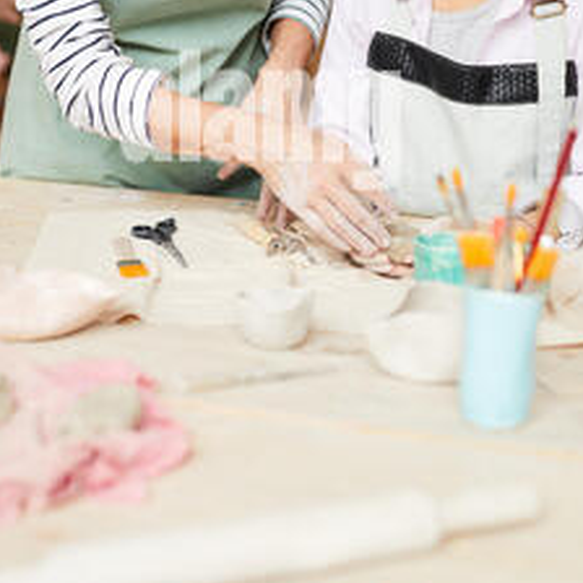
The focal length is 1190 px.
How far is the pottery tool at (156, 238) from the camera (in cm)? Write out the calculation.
Edges: (130, 229), (187, 263)
Actual size parallel to the image plane ~ 9.2 cm
Size in pixels = sqrt((187 - 130)**2 + (263 - 229)**2) = 66 px
Distance = focal length * actual size / size in pixels = 1190 * 9.2 / 66 = 165.9 cm
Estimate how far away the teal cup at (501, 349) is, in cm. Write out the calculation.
Edges: (504, 290), (495, 431)
Actual size parallel to the image plane ~ 13.4 cm
Size in pixels = sqrt((504 - 495)**2 + (431 - 290)**2) = 141 px
Distance = focal length * actual size / size in pixels = 1190 * 13.4 / 141 = 113.1 cm
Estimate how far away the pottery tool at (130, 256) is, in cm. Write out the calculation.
Edges: (121, 236), (136, 279)
Actual size parallel to the image plane ~ 5.9 cm
Size in pixels = sqrt((136 - 121)**2 + (279 - 236)**2) = 46 px
Distance = focal length * actual size / size in pixels = 1190 * 5.9 / 46 = 152.6 cm
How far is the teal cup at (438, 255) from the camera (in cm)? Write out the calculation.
Edges: (439, 231), (439, 283)
Actual size parallel to the image plane ~ 6.4 cm
Size in pixels = 283 - 231 = 52 px
Distance = focal length * actual size / size in pixels = 1190 * 6.4 / 52 = 146.5 cm
